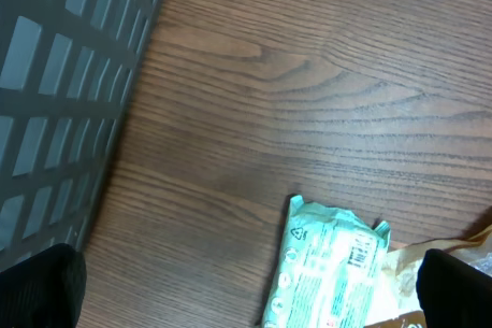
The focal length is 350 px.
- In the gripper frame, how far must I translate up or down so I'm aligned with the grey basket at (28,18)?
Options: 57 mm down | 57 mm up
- 57 mm up
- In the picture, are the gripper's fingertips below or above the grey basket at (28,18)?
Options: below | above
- below
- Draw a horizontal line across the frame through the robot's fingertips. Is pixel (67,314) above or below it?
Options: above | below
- below
